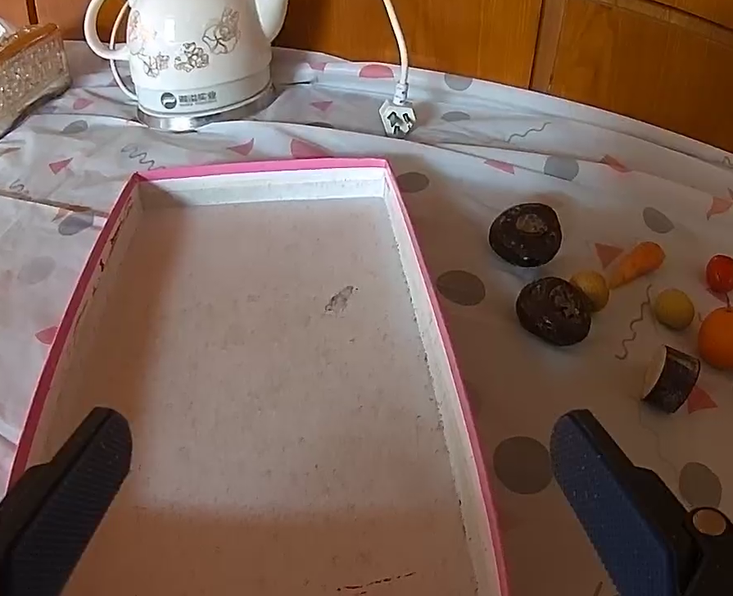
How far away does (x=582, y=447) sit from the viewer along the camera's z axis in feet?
0.309

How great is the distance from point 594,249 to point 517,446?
7.38 inches

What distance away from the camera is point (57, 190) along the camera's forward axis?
0.371 meters

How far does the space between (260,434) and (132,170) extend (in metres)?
0.288

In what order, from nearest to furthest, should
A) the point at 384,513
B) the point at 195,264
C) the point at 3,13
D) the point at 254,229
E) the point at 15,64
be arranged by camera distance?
the point at 384,513 < the point at 195,264 < the point at 254,229 < the point at 15,64 < the point at 3,13

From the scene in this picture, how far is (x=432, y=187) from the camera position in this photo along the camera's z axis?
0.380m

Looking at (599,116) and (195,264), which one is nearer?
(195,264)

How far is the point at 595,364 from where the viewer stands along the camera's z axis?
0.266 m

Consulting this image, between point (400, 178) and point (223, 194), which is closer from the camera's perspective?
point (223, 194)

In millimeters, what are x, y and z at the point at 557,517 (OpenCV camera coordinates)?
(85, 98, 197)

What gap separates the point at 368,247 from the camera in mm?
319

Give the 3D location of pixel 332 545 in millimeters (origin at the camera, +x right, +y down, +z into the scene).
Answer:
(-13, 99, 183)

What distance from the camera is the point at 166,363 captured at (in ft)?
0.798

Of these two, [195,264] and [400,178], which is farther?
[400,178]

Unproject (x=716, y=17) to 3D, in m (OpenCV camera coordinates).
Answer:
(0.378, -0.285, 0.374)

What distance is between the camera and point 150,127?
45.4 cm

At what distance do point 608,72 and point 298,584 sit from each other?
53.8 centimetres

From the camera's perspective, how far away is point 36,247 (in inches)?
12.36

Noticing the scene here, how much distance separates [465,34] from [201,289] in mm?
399

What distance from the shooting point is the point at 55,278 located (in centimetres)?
29.2

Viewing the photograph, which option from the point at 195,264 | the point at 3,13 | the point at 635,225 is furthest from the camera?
the point at 3,13

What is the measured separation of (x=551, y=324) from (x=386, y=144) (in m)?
0.214

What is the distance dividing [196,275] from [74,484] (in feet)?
0.745
